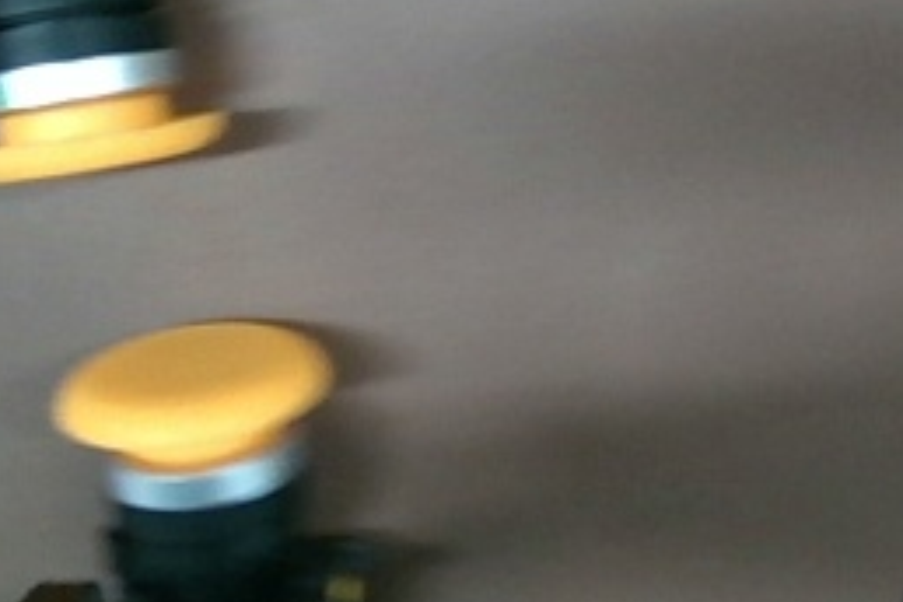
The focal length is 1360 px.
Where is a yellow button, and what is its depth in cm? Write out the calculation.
Pixel: (183, 400)
Endpoints: (64, 430), (325, 364)
Apparent span = sqrt((325 - 64)^2 + (430 - 364)^2) = 269 px
Actual span ≈ 4.0 cm
Depth = focal length * actual span / apparent span = 1360 * 4.0 / 269 = 20.2 cm
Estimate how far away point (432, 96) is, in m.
0.21
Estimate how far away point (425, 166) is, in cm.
21.7
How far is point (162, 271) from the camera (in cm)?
22.1
